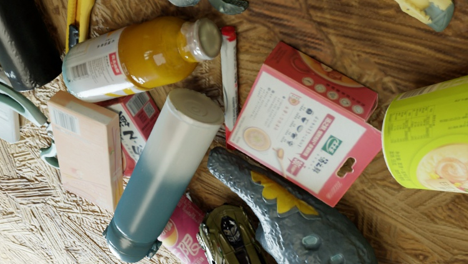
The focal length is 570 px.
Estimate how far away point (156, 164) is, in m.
0.610
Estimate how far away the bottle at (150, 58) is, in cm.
58.5
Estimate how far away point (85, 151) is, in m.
0.692
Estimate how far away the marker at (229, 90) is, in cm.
58.7
